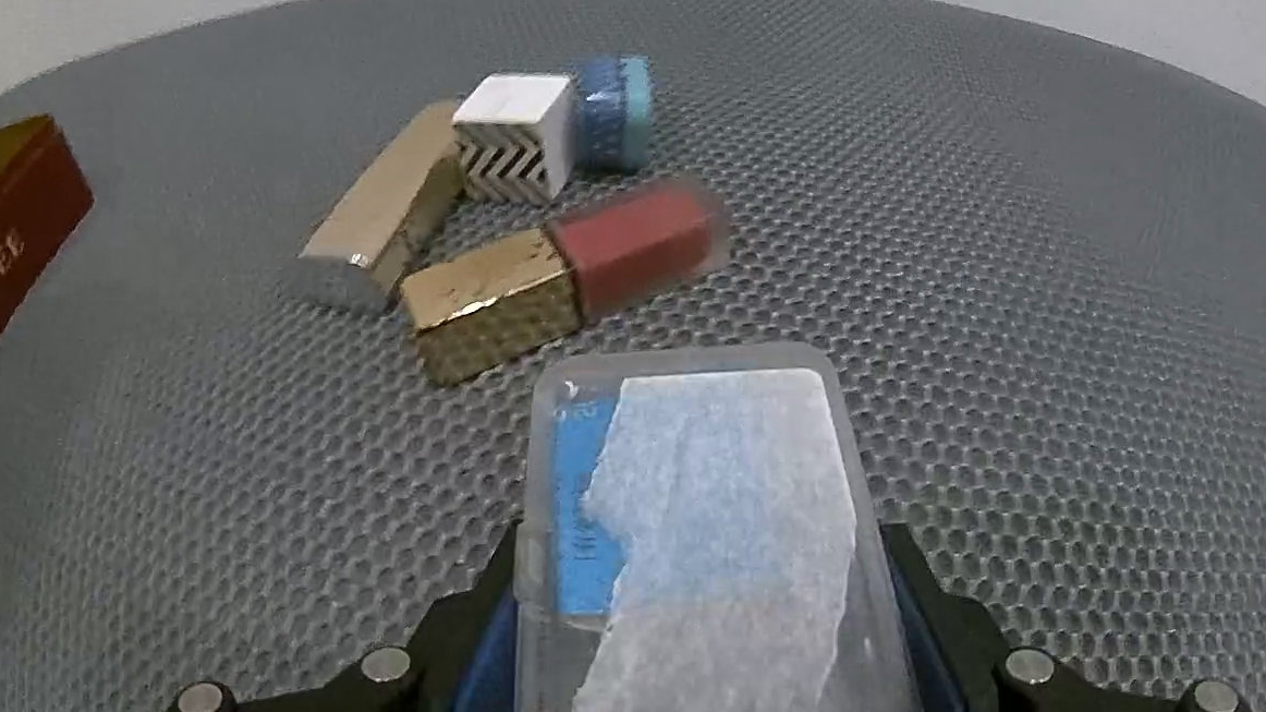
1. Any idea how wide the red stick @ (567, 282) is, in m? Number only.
0.030
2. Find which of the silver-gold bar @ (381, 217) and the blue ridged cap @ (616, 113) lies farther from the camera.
blue ridged cap
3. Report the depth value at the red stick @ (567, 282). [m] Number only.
0.171
